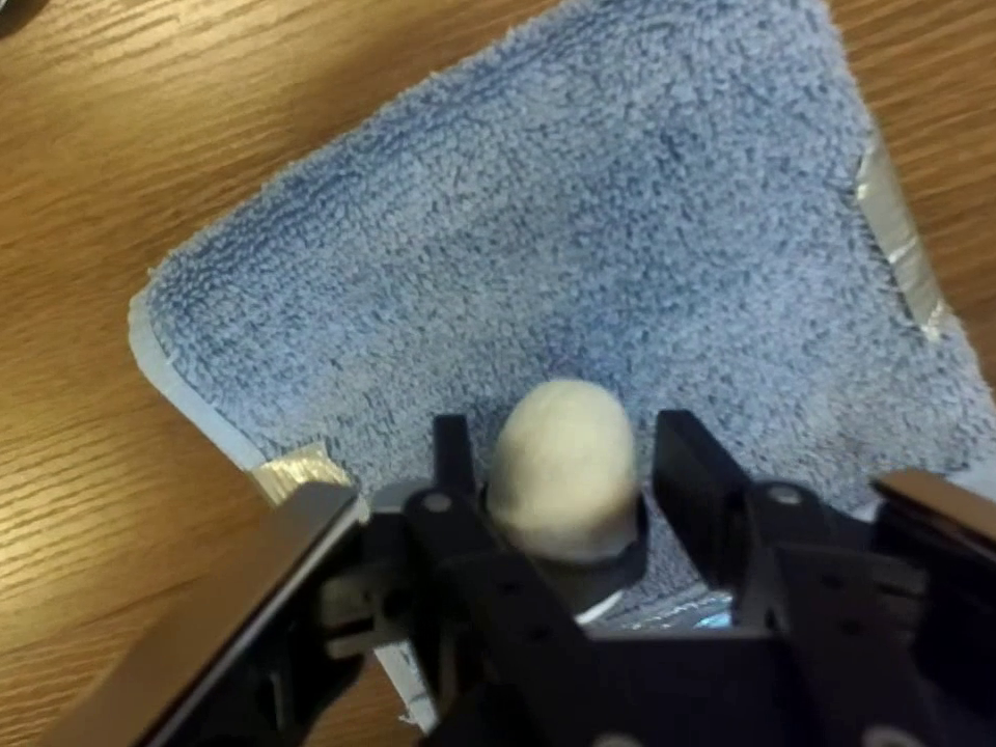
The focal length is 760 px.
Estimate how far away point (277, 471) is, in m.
0.199
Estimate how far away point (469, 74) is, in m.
0.169
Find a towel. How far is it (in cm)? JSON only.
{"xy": [442, 279], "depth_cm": 18.0}
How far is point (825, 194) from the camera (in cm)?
16.6
